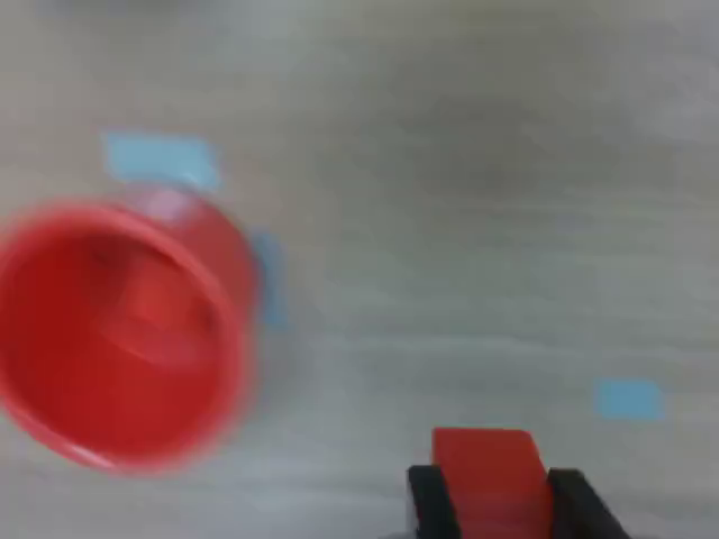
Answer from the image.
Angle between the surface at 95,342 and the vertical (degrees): 4
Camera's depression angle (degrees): 71
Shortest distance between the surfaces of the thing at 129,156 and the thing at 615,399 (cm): 18.6
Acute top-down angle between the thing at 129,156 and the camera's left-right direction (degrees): 6
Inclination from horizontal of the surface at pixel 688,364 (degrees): 0
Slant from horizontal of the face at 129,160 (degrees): 0
